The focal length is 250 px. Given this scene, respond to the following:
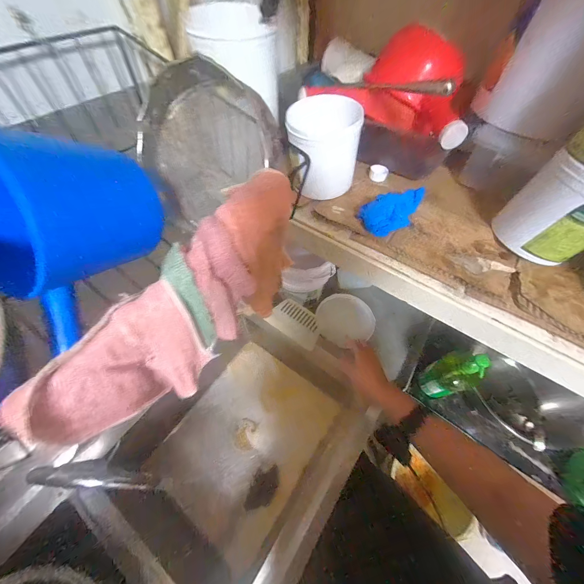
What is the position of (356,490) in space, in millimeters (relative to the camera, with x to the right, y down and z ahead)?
(140, 432, 537)

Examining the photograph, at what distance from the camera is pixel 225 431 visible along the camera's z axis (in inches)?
30.63

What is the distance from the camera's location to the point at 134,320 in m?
0.174

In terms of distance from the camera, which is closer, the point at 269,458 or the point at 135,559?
the point at 135,559

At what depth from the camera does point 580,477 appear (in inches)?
23.93

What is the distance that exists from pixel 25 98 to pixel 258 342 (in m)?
0.785

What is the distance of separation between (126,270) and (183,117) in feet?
0.685

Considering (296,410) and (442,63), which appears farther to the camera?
(296,410)

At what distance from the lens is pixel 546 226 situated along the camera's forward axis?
0.347 meters

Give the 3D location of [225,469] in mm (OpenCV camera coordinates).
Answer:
(-199, 525, 732)

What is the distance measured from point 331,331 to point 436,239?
0.508m

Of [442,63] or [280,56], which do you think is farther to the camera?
[280,56]

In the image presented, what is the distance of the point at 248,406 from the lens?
81.1 cm

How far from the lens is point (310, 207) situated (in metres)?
0.451

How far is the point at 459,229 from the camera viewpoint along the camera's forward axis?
41.1 centimetres

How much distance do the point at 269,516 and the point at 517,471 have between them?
68.9 cm

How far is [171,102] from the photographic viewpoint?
12.01 inches

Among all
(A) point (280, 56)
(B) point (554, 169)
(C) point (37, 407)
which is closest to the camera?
(C) point (37, 407)

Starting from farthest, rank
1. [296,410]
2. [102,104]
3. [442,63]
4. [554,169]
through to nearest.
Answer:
1. [296,410]
2. [442,63]
3. [102,104]
4. [554,169]

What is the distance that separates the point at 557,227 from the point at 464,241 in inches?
4.05

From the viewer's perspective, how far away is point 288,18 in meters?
0.532

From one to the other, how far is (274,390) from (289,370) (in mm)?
90

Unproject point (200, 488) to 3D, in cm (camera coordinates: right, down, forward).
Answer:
(-25.8, 55.6, 69.9)
